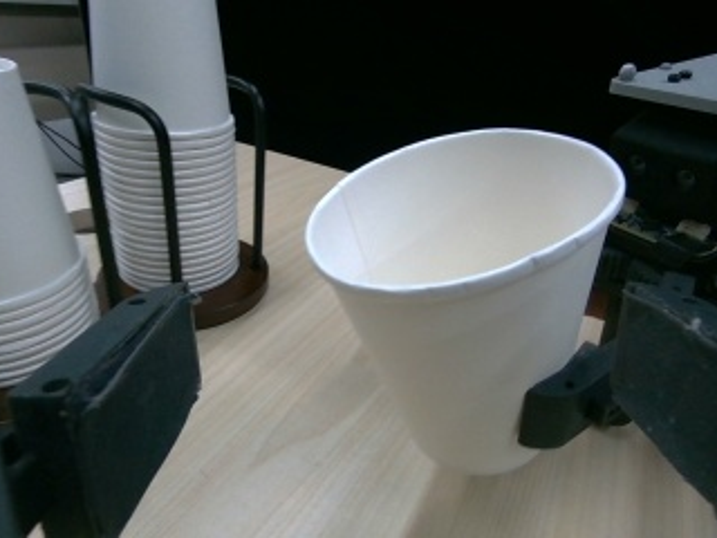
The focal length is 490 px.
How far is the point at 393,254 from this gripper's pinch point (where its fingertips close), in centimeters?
4.8

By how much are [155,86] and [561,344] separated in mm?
217

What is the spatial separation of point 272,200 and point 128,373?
0.397 m

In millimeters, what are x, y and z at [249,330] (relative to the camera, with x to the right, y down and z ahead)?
(-65, 37, 293)

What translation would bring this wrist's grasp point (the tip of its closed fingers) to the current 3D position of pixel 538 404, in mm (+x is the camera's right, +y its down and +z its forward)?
(37, 29, 18)

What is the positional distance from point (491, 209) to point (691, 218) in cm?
8.1

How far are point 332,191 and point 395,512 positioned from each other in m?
0.139

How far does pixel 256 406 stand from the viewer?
0.242 m

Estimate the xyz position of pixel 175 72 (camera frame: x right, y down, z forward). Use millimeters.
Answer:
(-89, -96, 238)

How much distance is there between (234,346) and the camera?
0.917 ft

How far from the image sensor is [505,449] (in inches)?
5.73

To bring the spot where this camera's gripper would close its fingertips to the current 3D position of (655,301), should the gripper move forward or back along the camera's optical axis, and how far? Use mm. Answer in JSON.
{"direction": "back", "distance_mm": 36}

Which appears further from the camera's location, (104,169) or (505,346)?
(104,169)

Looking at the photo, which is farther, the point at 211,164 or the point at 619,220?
the point at 211,164

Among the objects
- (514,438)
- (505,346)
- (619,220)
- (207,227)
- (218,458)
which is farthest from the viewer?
(207,227)

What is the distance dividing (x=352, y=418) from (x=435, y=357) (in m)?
0.136

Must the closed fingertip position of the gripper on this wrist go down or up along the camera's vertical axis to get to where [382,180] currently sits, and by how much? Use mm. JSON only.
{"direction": "up", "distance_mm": 36}

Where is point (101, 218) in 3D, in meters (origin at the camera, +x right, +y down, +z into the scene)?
(-0.116, -0.023, 0.222)

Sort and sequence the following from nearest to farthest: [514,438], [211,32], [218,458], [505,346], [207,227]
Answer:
1. [505,346]
2. [514,438]
3. [218,458]
4. [211,32]
5. [207,227]

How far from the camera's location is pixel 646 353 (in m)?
0.078

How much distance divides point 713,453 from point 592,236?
2.12 inches

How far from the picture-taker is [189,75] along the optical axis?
24.2 cm

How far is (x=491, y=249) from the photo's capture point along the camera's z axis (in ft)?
0.539

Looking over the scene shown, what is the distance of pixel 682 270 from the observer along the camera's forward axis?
0.173 m

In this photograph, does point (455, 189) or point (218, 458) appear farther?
point (218, 458)

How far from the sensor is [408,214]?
16.0cm

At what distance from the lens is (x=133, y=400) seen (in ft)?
0.230
